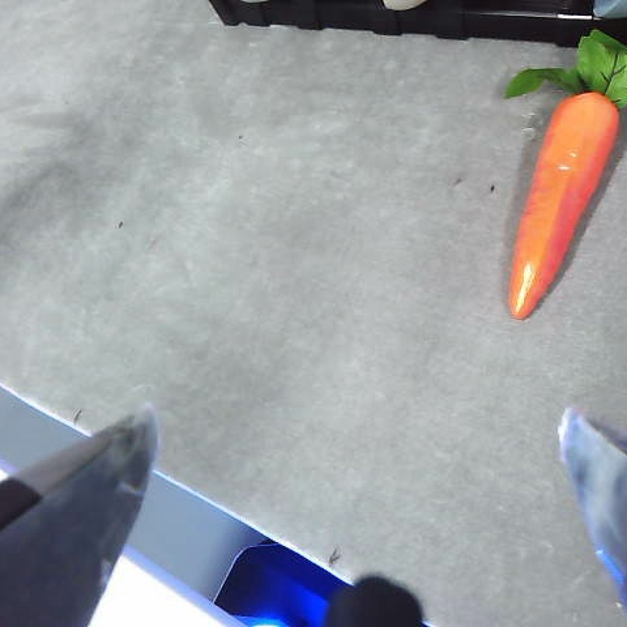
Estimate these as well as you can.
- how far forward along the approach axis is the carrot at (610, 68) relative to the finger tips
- 27.4 cm
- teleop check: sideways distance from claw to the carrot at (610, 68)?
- right: 15.1 cm
